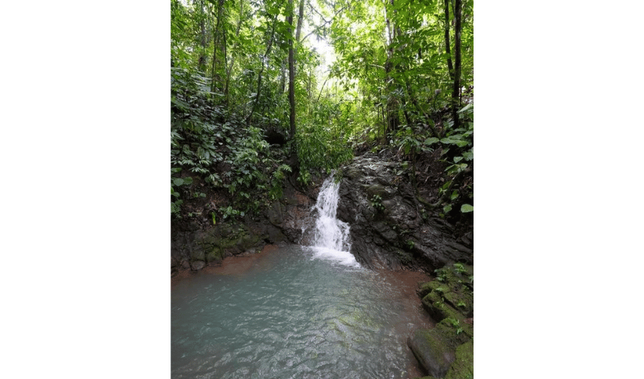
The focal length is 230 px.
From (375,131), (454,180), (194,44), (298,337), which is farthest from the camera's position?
(375,131)

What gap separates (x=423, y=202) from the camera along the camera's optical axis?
197 inches

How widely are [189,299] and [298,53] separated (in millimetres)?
7486

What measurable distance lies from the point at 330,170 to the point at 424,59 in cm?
415

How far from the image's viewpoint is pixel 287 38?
222 inches

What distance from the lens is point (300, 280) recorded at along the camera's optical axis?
443 centimetres

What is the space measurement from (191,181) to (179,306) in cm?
245

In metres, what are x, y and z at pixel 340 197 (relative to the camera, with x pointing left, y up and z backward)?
(-0.54, -0.23, -6.57)

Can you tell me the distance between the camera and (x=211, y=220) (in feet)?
17.3

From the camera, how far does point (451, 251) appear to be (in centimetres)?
417

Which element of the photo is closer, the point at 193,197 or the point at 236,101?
the point at 193,197

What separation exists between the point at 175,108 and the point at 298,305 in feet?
14.7

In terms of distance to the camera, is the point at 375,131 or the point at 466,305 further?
the point at 375,131

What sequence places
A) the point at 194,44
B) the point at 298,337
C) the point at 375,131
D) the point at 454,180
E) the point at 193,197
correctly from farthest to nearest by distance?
the point at 375,131, the point at 194,44, the point at 193,197, the point at 454,180, the point at 298,337

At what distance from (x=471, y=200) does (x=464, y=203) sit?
153 mm

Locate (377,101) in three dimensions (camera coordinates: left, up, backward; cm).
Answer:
(-148, 232, -603)

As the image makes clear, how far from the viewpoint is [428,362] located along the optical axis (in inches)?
94.7

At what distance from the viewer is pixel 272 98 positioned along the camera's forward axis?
670cm

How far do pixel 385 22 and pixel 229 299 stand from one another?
26.0ft

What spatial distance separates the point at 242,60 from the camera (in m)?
7.23

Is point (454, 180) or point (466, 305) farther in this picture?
point (454, 180)

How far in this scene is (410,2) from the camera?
333 centimetres

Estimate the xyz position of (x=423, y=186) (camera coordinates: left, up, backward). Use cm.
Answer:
(-236, 6, -530)
